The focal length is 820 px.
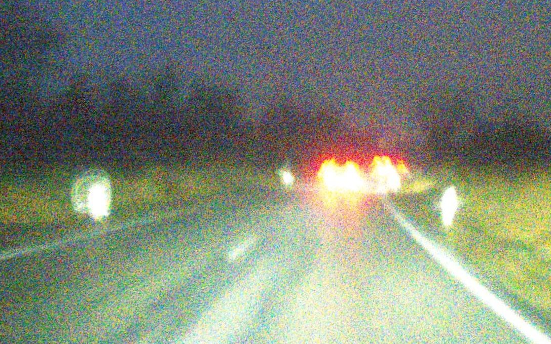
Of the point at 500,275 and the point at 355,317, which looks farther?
the point at 500,275

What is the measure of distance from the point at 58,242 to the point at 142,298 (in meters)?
7.03

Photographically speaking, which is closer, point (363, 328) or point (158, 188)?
point (363, 328)

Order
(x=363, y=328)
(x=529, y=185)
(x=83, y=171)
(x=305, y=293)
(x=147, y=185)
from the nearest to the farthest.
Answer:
(x=363, y=328), (x=305, y=293), (x=529, y=185), (x=83, y=171), (x=147, y=185)

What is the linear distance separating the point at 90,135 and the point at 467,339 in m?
33.3

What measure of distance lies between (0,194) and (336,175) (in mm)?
22931

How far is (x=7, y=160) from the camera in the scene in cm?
2776

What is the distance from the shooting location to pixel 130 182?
37.1 metres

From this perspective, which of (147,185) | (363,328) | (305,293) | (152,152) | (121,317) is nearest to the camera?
(363,328)

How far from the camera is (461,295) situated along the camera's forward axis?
397 inches

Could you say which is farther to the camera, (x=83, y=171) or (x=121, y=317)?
(x=83, y=171)

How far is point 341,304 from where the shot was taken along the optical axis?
29.8 feet

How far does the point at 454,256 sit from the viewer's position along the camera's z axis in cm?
1417

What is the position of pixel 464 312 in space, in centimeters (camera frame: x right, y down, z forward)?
(208, 148, 893)

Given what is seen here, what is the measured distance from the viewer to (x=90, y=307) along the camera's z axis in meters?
8.96

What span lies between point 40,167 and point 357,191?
1954cm

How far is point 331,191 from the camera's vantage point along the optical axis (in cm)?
4455

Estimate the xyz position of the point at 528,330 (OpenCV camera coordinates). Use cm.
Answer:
(251, 149, 793)

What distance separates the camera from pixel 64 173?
3230cm

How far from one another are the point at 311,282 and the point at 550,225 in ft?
39.4

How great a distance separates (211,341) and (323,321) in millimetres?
1236

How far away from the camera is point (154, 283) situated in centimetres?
1076

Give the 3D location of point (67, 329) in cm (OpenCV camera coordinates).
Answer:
(-192, 139, 778)
